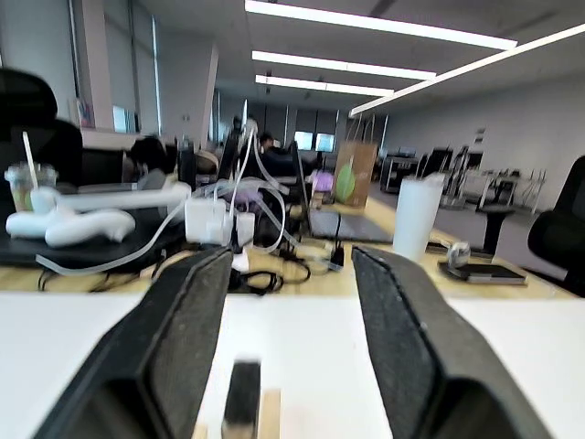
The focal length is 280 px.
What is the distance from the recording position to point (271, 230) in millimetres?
629

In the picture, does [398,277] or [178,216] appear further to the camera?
[178,216]

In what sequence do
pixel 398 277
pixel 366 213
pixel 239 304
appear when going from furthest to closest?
1. pixel 366 213
2. pixel 239 304
3. pixel 398 277

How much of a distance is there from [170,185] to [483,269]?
2.325 feet

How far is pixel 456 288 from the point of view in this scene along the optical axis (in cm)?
51.3

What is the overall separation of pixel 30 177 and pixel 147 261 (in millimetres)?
396

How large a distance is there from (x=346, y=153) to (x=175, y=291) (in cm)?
132.0

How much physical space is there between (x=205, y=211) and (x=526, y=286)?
2.121ft

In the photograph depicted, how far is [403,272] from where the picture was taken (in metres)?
0.071

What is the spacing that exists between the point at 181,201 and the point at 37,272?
0.276m

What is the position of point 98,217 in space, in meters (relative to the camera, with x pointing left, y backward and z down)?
(0.351, -0.505, -0.033)

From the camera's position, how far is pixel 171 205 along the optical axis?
615mm

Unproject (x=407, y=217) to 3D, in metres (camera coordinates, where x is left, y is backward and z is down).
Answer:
(-0.259, -0.625, -0.041)

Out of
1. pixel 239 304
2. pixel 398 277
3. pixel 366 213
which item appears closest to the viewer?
pixel 398 277

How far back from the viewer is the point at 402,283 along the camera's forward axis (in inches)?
2.63

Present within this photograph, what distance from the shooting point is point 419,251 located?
63.8cm

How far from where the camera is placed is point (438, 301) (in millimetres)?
62

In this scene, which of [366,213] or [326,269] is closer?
[326,269]

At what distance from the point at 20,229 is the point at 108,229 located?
15.2 centimetres

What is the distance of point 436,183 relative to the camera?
0.590 meters

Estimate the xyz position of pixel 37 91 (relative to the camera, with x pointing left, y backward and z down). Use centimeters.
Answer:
(96.7, -104.0, -54.8)

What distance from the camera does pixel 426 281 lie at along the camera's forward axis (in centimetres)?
6.8

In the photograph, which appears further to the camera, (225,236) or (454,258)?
(454,258)
